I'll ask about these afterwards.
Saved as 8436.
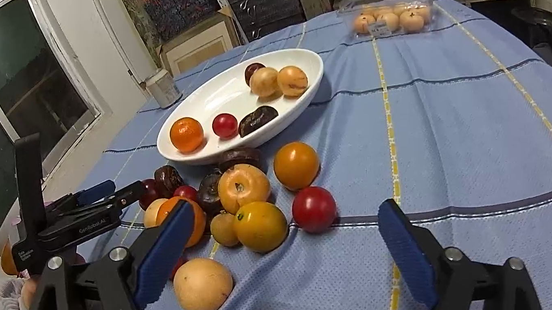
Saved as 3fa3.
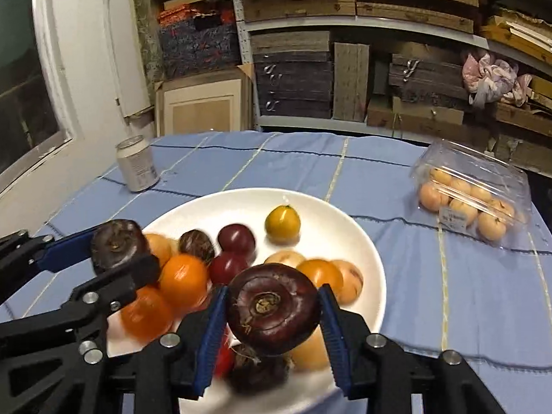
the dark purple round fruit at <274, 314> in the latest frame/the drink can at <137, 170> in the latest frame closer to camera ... the dark purple round fruit
